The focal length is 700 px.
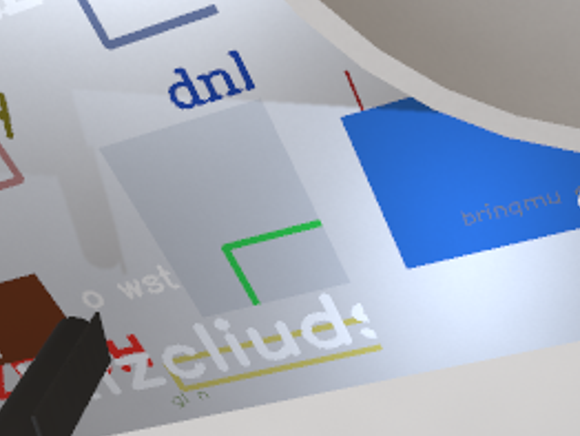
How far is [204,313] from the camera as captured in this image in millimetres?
149

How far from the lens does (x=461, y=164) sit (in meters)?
0.12

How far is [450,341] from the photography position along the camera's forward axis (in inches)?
5.53

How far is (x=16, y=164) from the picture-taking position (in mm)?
138

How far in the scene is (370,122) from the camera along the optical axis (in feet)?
0.38

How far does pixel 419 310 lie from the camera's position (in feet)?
0.45
